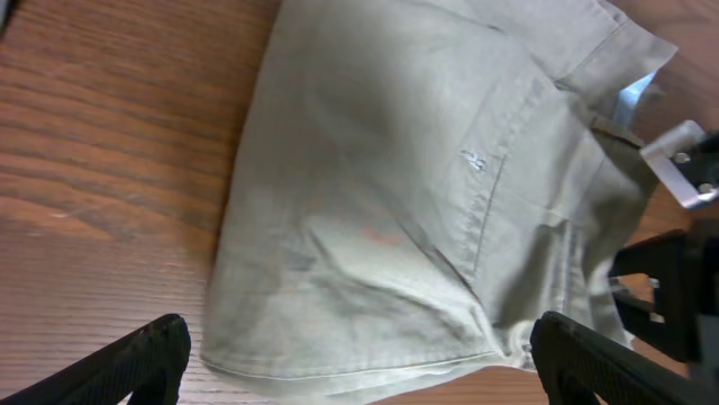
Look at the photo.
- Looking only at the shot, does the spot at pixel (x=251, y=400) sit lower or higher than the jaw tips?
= Lower
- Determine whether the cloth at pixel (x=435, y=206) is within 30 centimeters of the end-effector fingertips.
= Yes
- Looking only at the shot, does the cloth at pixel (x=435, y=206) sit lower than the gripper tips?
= No
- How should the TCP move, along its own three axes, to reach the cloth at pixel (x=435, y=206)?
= 4.8 centimeters to the right, then 3.5 centimeters down, then 14.3 centimeters forward
